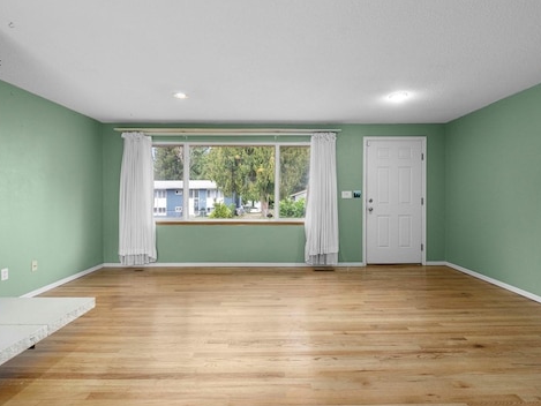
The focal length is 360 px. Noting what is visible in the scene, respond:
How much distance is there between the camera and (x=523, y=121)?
4.09 meters

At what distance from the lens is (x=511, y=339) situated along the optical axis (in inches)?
108

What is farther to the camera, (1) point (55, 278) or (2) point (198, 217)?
(2) point (198, 217)

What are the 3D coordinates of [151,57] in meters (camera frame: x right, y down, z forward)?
(-1.01, -1.23, 3.11)

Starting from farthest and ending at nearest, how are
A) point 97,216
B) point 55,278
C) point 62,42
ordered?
1. point 97,216
2. point 55,278
3. point 62,42

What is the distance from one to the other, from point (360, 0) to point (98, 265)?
5.31 m

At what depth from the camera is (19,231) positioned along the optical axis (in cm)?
392

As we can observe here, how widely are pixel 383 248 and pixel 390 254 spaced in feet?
0.51

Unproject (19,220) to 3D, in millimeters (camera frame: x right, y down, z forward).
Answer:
(-2722, 200, 3933)

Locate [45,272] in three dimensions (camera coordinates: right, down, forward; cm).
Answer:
(-271, 85, 435)

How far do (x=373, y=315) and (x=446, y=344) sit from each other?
0.79 metres

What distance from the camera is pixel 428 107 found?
484 centimetres

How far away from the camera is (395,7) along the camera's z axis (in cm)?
230

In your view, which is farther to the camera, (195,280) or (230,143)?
(230,143)

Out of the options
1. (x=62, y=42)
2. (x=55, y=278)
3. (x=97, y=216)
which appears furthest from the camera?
(x=97, y=216)

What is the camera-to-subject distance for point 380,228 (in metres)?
5.90

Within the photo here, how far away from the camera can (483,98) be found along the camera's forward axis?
14.4 ft

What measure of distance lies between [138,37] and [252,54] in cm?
88

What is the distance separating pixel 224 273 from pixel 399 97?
3.40 m

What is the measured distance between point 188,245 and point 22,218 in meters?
2.39

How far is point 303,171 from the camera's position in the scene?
5.94 metres

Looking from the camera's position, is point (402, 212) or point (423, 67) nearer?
point (423, 67)

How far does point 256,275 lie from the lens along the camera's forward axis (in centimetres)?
527
